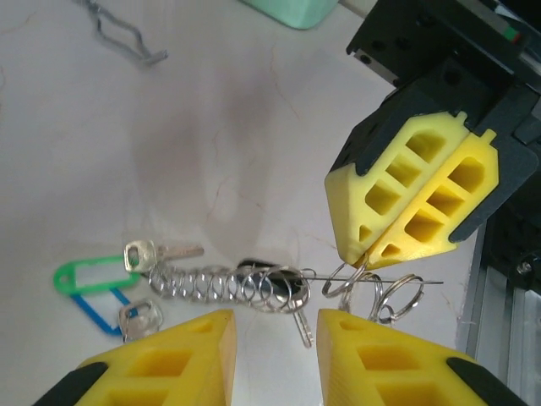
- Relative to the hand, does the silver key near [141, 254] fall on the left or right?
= left
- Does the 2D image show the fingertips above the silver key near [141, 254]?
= no
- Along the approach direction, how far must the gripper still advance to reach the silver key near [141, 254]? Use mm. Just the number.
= 118
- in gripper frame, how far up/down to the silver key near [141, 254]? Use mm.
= 57 down
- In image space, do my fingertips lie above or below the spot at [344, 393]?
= above
